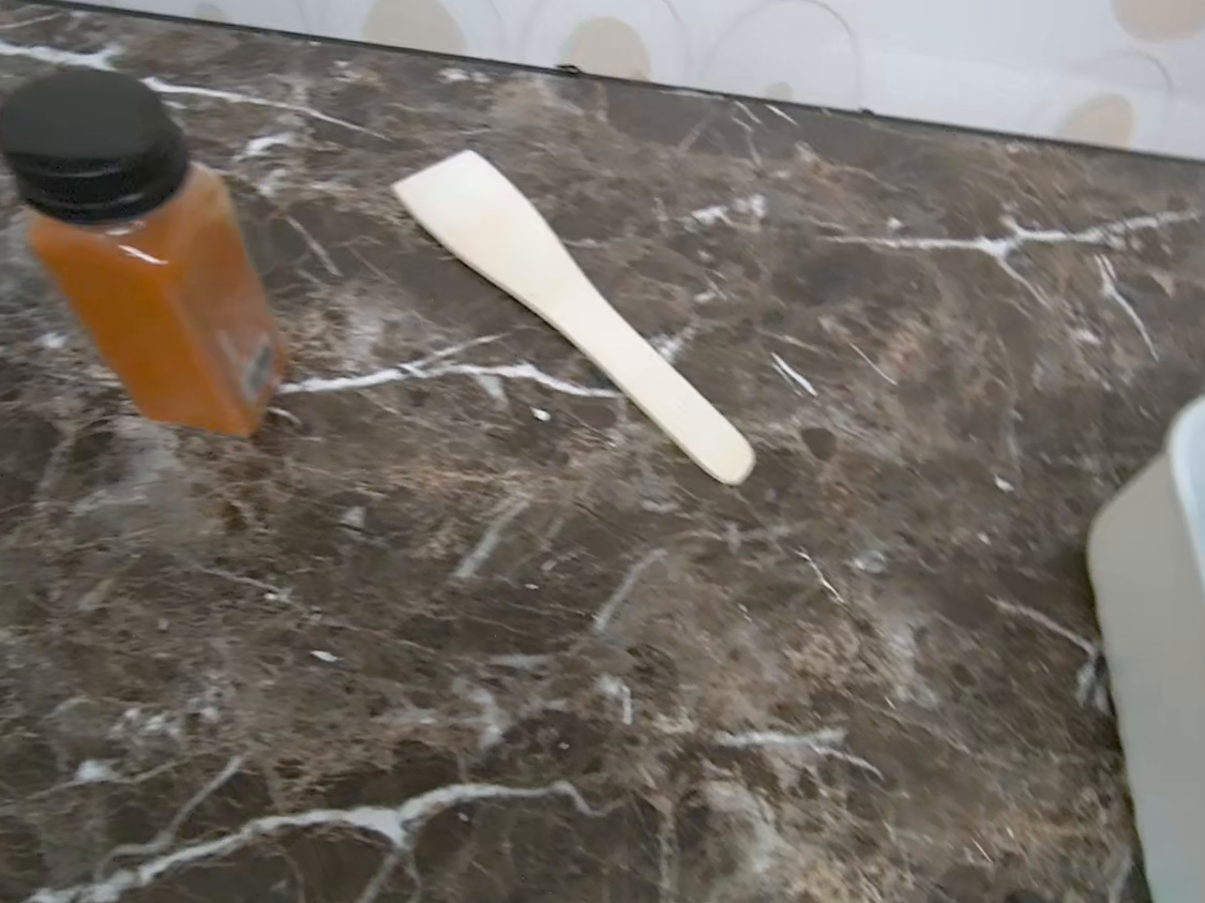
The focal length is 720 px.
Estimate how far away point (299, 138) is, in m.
0.351
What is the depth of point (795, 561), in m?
0.289
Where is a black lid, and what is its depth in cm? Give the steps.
Position in the image: (89, 140)
Edge pixels: (57, 72), (126, 217)
Apparent size = √((126 − 57)² + (217 − 72)²) = 161 px
Actual size ≈ 4.3 cm
Distance from the camera = focal length × actual size ÷ apparent size = 720 × 4.3 ÷ 161 = 19.2 cm
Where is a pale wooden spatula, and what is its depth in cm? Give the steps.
Position in the image: (475, 212)
Edge pixels: (428, 167), (747, 473)
Apparent size = √((747 − 428)² + (473 − 167)²) = 442 px
Actual size ≈ 21.0 cm
Distance from the camera = focal length × actual size ÷ apparent size = 720 × 21.0 ÷ 442 = 34.2 cm
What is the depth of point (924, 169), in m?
0.421
